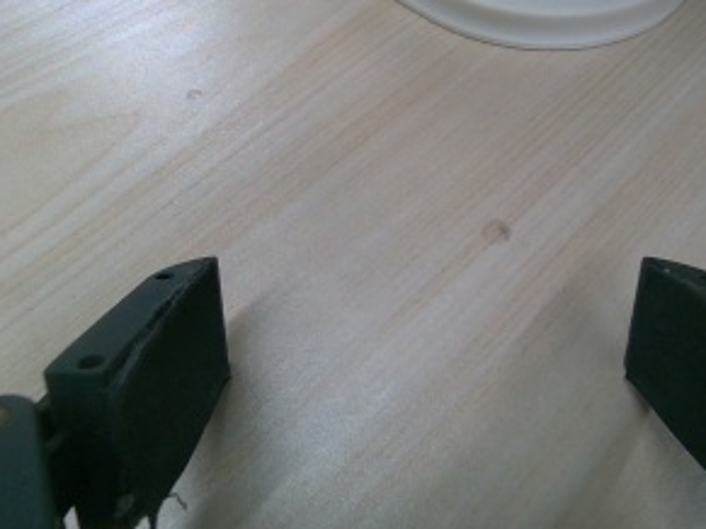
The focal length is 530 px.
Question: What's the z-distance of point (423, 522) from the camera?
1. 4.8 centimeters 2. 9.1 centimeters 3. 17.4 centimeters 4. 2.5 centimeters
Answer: 2. 9.1 centimeters

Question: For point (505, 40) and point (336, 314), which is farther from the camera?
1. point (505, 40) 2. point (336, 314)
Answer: 1. point (505, 40)

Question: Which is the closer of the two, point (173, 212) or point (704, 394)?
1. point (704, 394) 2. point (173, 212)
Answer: 1. point (704, 394)

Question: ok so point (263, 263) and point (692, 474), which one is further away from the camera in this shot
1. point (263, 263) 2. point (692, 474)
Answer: 1. point (263, 263)

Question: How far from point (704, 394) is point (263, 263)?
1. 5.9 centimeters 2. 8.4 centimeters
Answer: 2. 8.4 centimeters

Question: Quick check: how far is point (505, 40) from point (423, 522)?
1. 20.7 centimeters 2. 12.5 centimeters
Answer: 2. 12.5 centimeters

